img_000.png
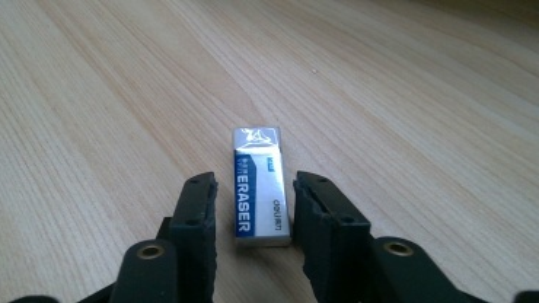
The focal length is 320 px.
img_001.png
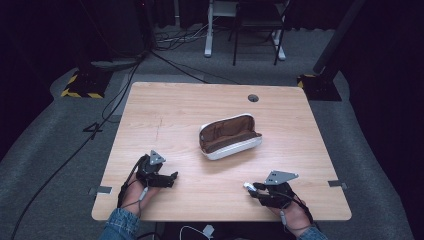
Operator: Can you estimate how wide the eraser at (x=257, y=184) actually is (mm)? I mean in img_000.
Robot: Approximately 16 millimeters
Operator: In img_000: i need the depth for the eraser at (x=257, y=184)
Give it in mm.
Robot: Approximately 106 millimeters
